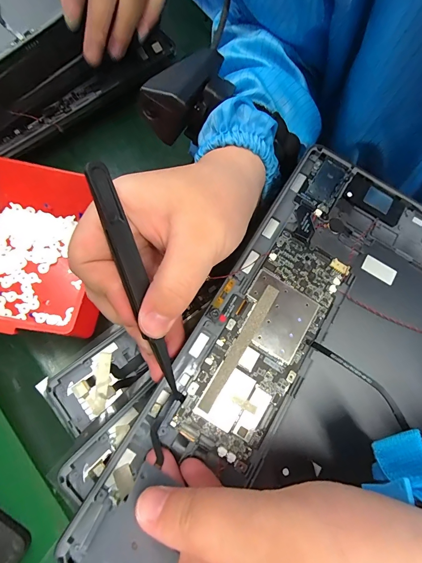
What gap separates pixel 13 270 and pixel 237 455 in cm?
23.4

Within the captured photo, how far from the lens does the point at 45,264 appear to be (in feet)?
0.890

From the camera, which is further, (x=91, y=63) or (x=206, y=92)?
(x=91, y=63)

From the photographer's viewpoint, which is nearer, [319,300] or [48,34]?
[319,300]

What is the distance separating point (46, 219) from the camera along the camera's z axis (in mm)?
282

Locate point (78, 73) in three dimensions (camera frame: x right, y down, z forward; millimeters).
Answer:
(-116, -181, 274)

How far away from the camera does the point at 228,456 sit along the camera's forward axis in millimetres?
154

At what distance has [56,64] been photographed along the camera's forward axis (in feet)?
0.839

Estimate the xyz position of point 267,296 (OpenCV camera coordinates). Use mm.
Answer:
(32, 8, 176)

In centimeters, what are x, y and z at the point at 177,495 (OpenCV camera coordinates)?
(-1.2, 7.8, 11.5)

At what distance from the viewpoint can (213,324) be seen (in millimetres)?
171

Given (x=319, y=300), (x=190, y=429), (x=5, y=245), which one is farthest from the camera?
(x=5, y=245)

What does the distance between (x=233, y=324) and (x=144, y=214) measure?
2.90 inches

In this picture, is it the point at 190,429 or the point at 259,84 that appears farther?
the point at 259,84

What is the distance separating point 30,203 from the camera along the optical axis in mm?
279

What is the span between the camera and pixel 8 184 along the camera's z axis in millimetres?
269

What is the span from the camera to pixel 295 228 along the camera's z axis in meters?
0.189

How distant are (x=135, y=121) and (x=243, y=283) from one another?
0.227 meters

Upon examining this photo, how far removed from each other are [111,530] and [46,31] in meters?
0.312

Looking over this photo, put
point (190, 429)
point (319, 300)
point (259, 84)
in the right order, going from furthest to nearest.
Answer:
point (259, 84)
point (319, 300)
point (190, 429)

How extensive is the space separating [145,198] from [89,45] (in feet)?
0.616

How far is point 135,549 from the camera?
10.7 cm

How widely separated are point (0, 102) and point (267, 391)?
283 mm
